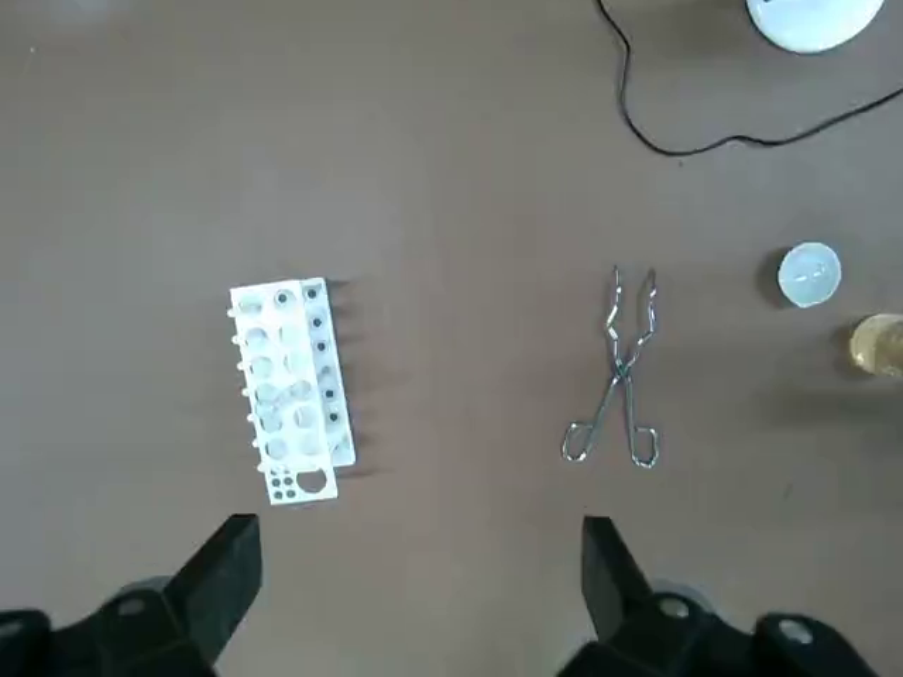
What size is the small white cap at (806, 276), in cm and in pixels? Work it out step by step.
Actual size ≈ 6.8 cm
Opposite edges: (786, 297), (833, 250)
Size in pixels = √((833 - 786)² + (297 - 250)²) = 66 px
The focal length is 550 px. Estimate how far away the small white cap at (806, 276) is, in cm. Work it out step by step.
Depth = focal length × actual size / size in pixels = 550 × 6.8 / 66 = 56.7 cm
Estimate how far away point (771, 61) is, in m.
0.568
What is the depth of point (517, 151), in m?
0.590
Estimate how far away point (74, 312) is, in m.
0.631
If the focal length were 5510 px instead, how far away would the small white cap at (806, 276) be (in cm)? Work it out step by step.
Depth = focal length × actual size / size in pixels = 5510 × 6.8 / 66 = 567.7 cm
